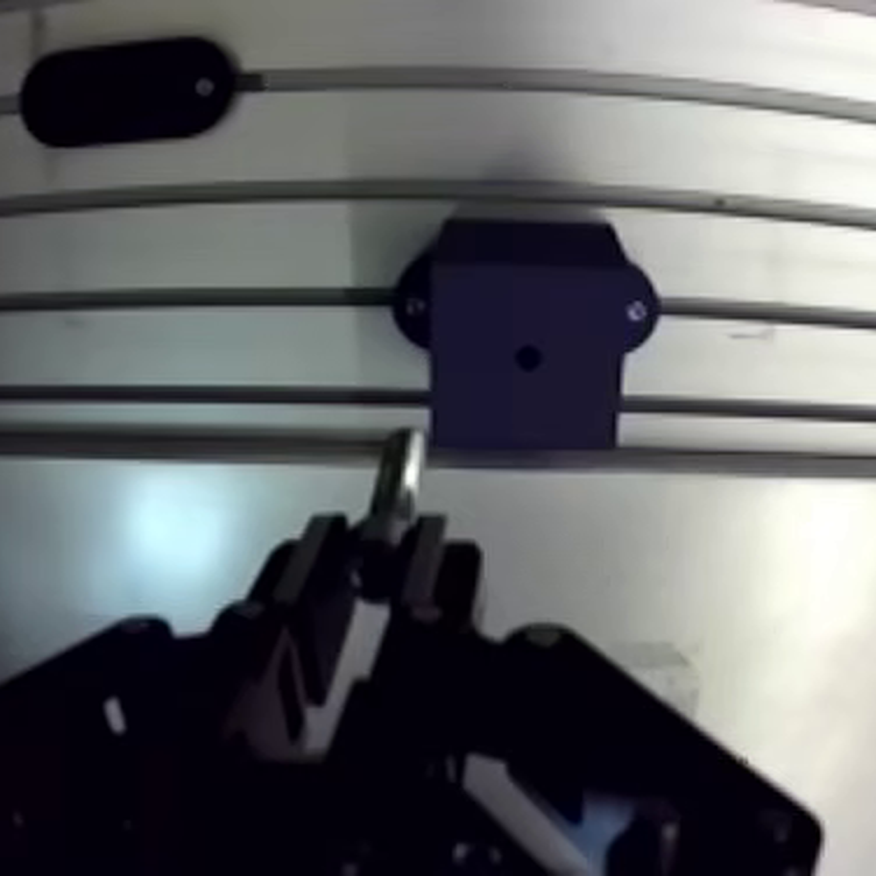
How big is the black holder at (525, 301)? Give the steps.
True size: about 10.9 cm
Edge pixels: (404, 334), (648, 334)
Size in the image = 648 - 404 = 244 px
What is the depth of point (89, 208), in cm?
36.8
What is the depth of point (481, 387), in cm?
34.4
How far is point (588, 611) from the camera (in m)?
0.475
